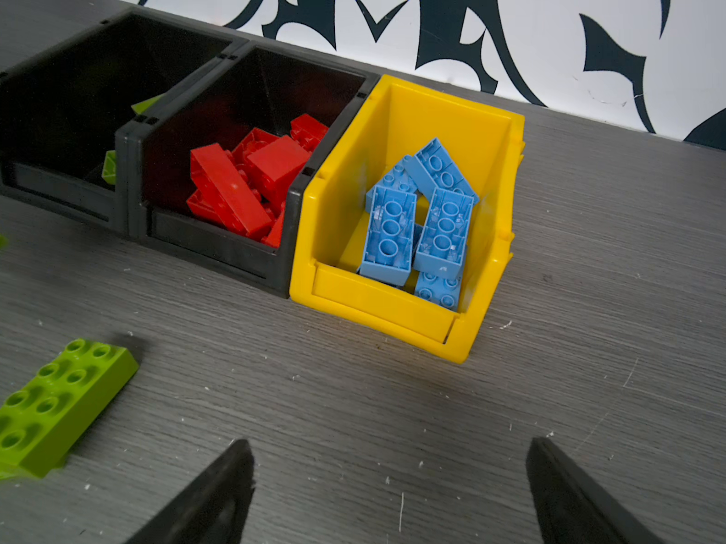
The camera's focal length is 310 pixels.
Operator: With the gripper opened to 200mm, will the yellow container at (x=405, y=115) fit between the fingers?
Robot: yes
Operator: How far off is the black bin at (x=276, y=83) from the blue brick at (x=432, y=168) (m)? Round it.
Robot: 0.16m
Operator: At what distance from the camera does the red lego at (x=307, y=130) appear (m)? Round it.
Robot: 0.28m
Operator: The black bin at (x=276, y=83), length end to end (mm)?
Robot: 190mm
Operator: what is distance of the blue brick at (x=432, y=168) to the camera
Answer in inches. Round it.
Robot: 10in
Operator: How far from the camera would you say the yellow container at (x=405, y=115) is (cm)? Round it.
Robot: 26cm
